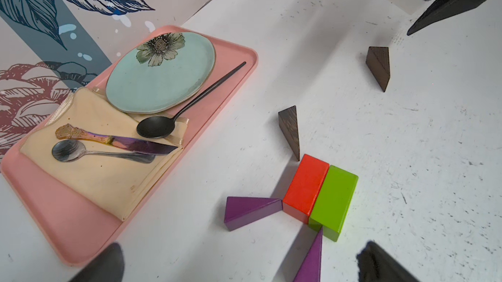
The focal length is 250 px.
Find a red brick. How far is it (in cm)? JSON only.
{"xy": [306, 187], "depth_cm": 25.6}
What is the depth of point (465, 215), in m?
0.242
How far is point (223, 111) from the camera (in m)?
0.381
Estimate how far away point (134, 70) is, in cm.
45.9
